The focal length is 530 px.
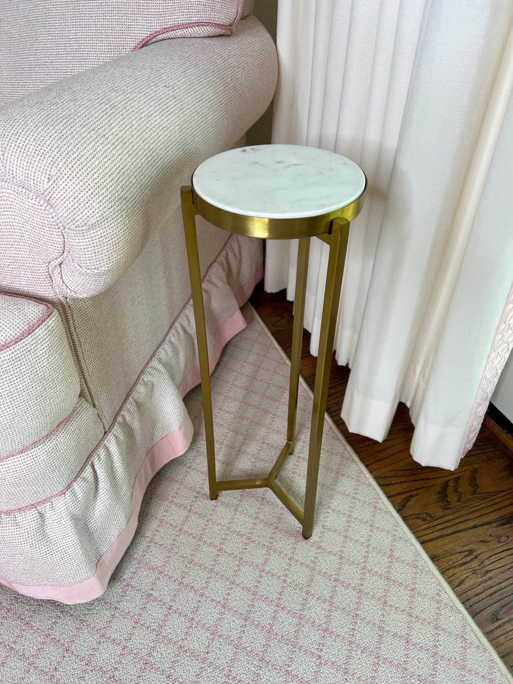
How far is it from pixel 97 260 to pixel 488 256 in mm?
569

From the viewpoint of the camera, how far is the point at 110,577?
91 cm

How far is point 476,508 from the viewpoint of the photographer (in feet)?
3.38

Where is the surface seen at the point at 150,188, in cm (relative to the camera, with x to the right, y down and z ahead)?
(-14, -20, 70)

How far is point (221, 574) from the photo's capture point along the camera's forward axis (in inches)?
36.5

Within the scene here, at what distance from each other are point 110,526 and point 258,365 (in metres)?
0.58

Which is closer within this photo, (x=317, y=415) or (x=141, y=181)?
(x=141, y=181)

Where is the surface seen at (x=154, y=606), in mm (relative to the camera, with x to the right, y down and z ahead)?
(-169, 441, 883)

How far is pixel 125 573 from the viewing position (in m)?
0.93

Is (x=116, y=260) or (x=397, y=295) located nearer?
(x=116, y=260)

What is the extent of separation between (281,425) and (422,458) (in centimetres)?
31

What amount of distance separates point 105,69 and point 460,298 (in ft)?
2.11

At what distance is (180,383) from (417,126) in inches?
26.9

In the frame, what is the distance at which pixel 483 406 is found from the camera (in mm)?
1008

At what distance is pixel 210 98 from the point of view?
84cm

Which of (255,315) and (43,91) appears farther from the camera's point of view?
(255,315)

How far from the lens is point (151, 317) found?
3.24 feet

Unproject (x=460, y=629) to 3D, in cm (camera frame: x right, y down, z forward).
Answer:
(33, 46, 85)

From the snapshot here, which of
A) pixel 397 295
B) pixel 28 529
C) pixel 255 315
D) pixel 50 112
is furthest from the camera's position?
pixel 255 315

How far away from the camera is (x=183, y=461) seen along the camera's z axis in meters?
1.12

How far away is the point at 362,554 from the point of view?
0.95 metres

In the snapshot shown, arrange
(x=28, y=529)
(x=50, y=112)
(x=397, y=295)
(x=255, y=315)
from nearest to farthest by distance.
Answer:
(x=50, y=112), (x=28, y=529), (x=397, y=295), (x=255, y=315)

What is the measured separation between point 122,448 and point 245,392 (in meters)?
0.42
